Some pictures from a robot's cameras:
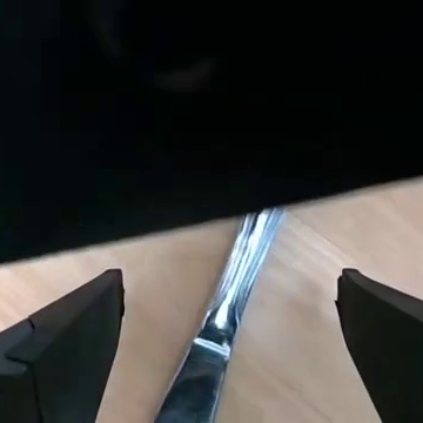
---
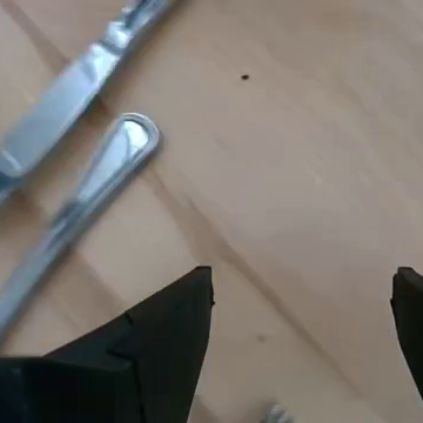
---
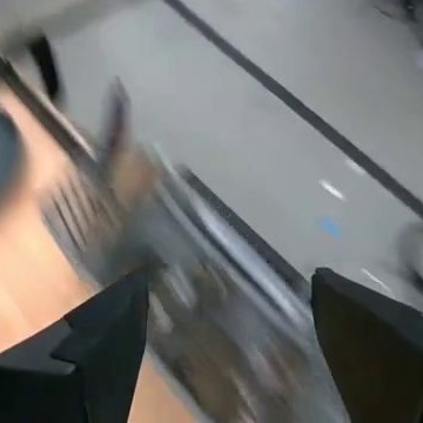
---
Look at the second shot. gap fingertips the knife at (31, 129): 13 centimeters
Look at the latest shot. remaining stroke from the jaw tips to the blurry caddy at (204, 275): 18 centimeters
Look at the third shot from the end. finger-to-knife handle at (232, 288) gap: 1 centimeter
